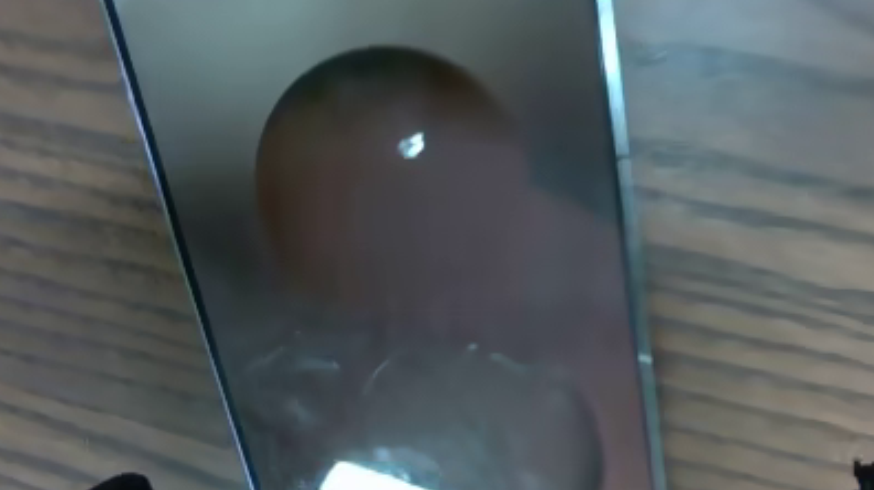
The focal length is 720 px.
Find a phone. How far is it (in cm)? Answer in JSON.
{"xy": [360, 3], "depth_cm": 11.1}
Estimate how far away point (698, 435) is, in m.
0.147
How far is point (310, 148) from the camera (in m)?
0.118
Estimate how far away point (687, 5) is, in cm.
12.4
